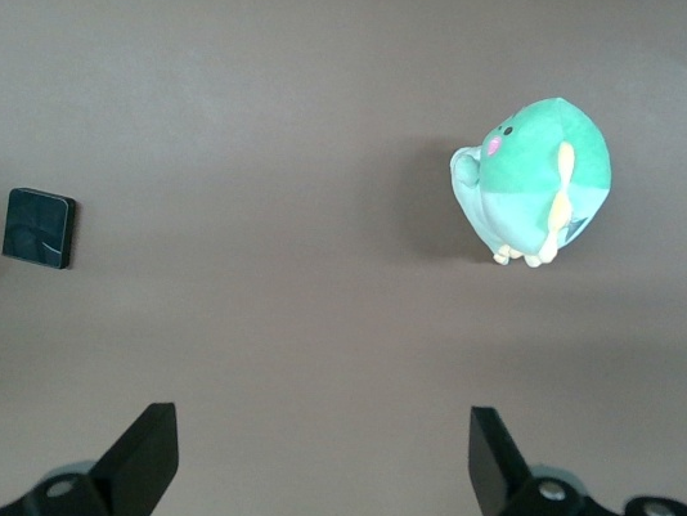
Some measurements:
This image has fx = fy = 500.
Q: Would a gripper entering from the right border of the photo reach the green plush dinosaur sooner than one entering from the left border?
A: yes
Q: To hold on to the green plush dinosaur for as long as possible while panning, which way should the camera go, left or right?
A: right
